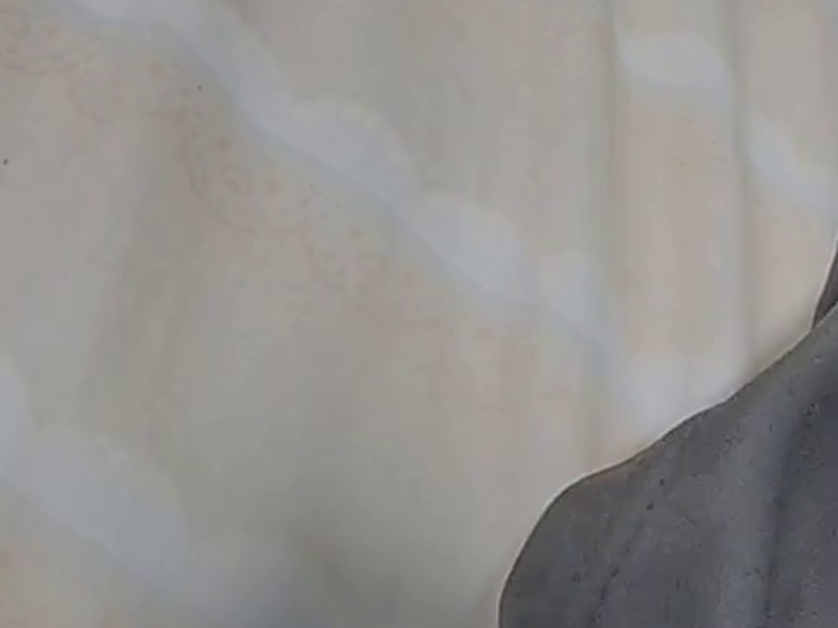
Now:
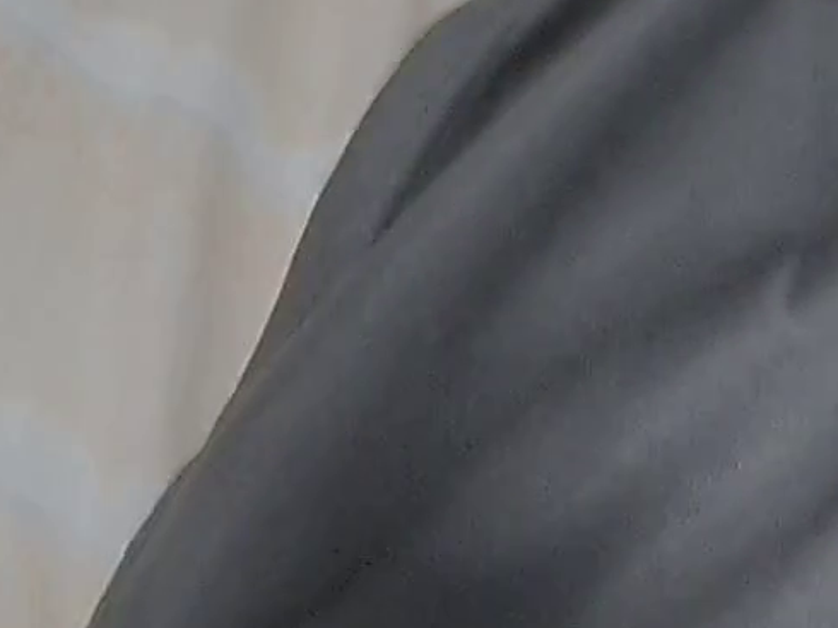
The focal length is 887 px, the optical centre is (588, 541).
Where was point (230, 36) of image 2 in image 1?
[580, 233]
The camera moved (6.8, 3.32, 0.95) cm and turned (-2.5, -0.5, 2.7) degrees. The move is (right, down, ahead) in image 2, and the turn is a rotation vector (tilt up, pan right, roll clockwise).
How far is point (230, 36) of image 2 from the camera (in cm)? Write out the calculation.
Same point in image 1: (580, 233)
Lens distortion: too large to triangulate
Estimated depth ≈ 15.5 cm
